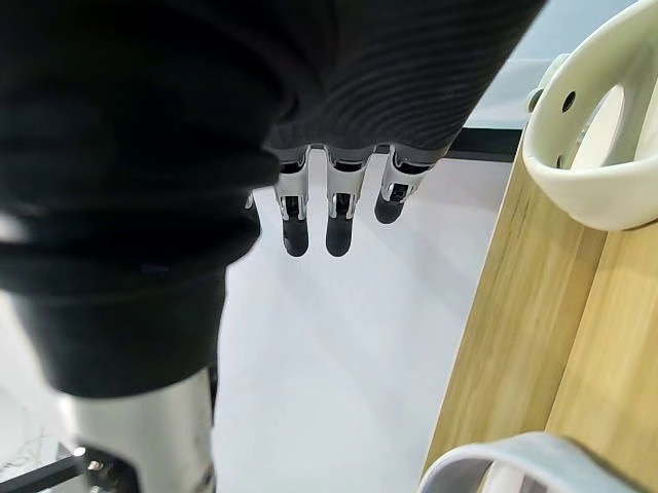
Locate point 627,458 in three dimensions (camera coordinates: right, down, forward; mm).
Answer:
(108, 70, 106)

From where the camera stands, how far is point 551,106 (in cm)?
16.4

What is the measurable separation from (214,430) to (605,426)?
1.660 feet

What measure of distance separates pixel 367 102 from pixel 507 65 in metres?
0.364

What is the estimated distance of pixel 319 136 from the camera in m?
0.074

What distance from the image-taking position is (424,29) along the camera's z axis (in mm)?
46

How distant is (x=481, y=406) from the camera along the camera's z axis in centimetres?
26.0

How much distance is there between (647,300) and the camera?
12.0 centimetres

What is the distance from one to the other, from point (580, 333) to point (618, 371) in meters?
0.046

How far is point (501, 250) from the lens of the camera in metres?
0.262

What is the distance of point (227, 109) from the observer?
4.3 centimetres

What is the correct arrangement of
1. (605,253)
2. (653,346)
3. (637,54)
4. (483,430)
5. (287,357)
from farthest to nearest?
(287,357) > (483,430) > (605,253) > (637,54) > (653,346)

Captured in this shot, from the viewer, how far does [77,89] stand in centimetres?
3.4

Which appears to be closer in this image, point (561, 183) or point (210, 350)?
point (210, 350)

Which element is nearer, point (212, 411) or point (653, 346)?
point (212, 411)

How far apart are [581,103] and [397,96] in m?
0.166

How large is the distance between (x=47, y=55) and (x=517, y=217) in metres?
0.295

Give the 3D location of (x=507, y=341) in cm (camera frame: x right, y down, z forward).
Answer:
(15.2, 6.7, 25.3)

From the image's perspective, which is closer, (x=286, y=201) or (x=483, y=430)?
(x=286, y=201)

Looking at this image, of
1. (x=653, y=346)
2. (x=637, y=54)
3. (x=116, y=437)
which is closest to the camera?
(x=116, y=437)

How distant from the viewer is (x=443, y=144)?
0.086 metres

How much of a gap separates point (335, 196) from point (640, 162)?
115 millimetres

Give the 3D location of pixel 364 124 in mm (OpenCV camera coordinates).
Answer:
(10, -30, 70)
